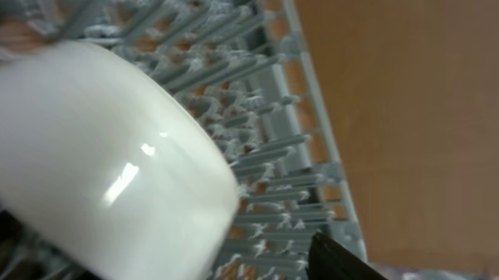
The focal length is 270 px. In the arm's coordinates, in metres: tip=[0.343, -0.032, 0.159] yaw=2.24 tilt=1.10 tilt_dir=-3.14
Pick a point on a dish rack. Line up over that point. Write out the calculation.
Dish rack: at (291, 149)
Going straight down, the gripper lands at: (62, 244)
Offset right in the image ≈ 0.262 m
Offset up in the image ≈ 0.133 m
Image right, in the arm's axes = (cos(yaw), sin(yaw)) = (cos(2.24), sin(2.24)) = (-0.620, 0.784)
Image up, in the arm's axes = (-sin(yaw), cos(yaw)) = (-0.784, -0.620)
Move = offset right * image right + offset up * image up = 0.262 * (-0.620, 0.784) + 0.133 * (-0.784, -0.620) = (-0.267, 0.123) m
Goal = tip + move = (0.343, -0.032) + (-0.267, 0.123) = (0.076, 0.091) m
Length of the move = sqrt((-0.267)^2 + 0.123^2) = 0.294 m
Lined up before the move (within 0.02 m)? 0.294 >= 0.02, so no
